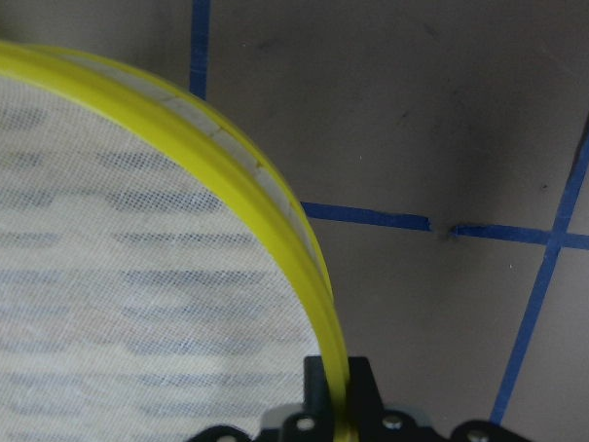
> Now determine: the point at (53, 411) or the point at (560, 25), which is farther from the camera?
point at (560, 25)
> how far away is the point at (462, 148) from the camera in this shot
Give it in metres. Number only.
0.272
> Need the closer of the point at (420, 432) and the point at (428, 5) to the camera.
point at (420, 432)
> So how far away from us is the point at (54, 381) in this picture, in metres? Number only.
0.171
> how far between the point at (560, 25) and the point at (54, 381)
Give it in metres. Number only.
0.304
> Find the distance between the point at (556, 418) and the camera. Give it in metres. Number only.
0.339
